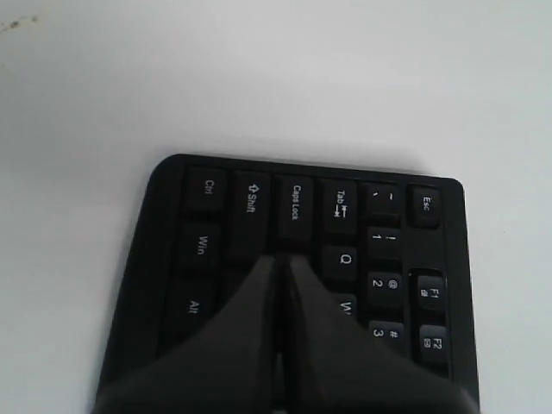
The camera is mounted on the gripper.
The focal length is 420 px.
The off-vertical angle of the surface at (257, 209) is 87°.
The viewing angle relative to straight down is 17°.
